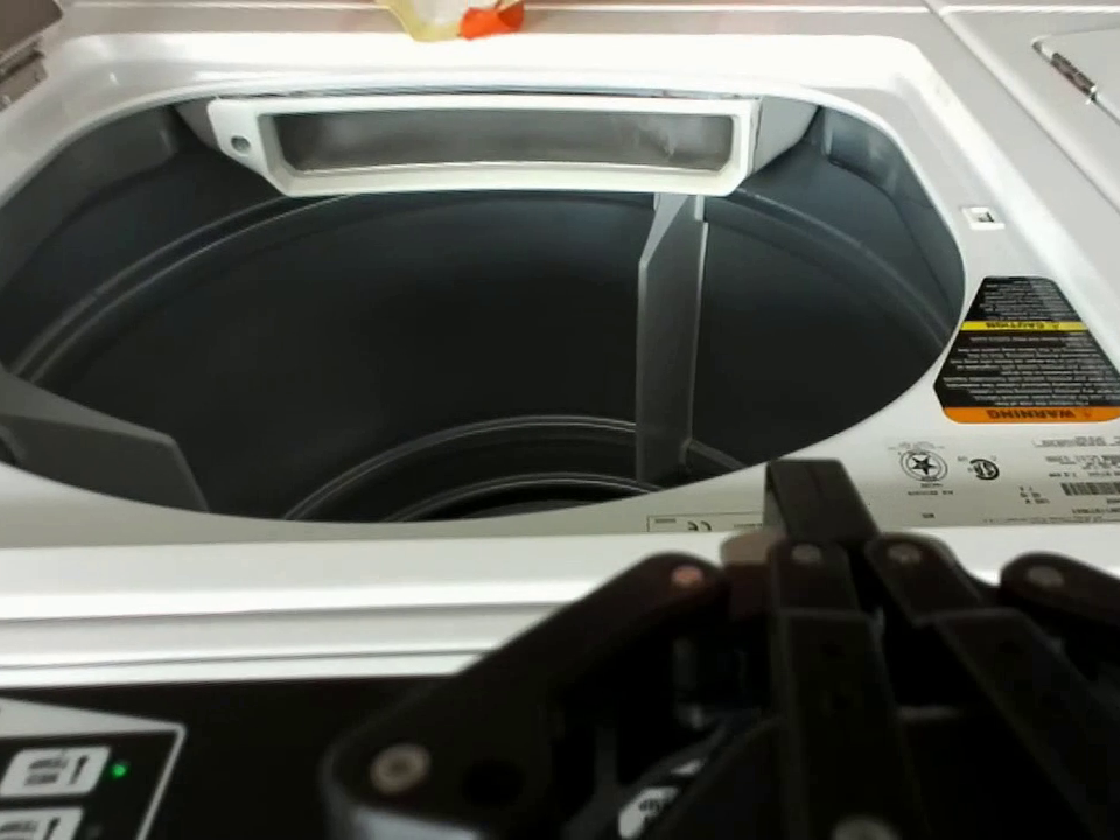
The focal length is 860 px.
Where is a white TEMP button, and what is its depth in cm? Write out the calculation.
Position in the image: (47, 771)
Edge pixels: (5, 774), (102, 770)
Size in the image = √((102 − 5)² + (774 − 770)²) = 97 px
Actual size ≈ 2.3 cm
Distance from the camera = focal length × actual size / size in the image = 860 × 2.3 / 97 = 20.4 cm
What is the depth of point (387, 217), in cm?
80.3
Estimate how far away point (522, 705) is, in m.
0.095
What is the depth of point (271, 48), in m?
0.625
